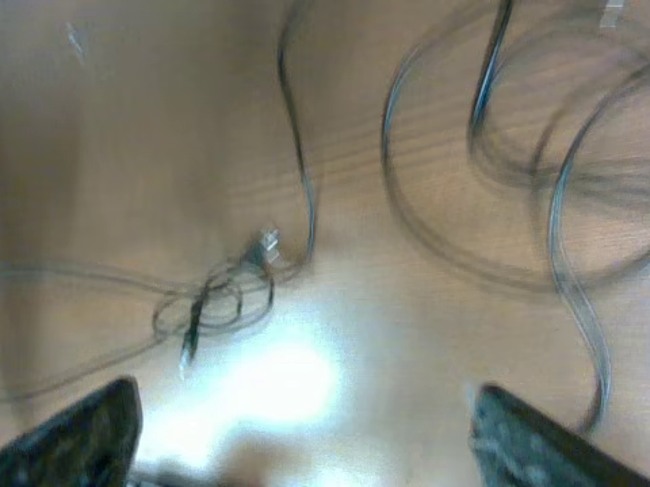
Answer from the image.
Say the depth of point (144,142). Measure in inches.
18.5 inches
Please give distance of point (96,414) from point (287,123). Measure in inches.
12.5 inches
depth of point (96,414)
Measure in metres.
0.076 metres
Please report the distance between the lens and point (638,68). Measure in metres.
0.237 metres
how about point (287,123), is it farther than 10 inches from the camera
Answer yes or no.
Yes
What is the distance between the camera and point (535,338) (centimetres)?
29.5 centimetres
